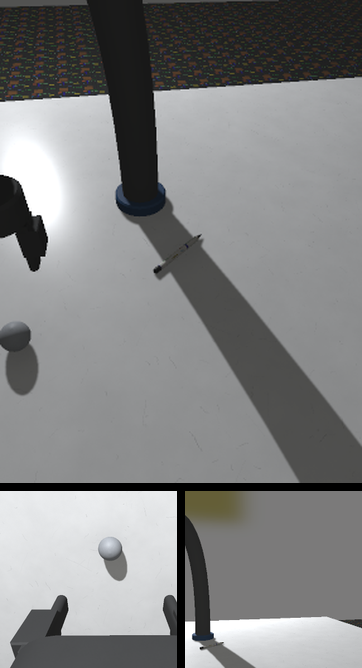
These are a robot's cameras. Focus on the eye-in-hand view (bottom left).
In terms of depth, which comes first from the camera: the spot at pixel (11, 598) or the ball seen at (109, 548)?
ball seen at (109, 548)
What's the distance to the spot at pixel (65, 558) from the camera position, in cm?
31.2
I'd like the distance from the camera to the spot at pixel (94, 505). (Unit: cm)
26.2
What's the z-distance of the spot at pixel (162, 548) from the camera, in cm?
27.9
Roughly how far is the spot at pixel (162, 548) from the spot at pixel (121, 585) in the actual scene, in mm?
95
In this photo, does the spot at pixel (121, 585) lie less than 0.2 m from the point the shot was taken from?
no
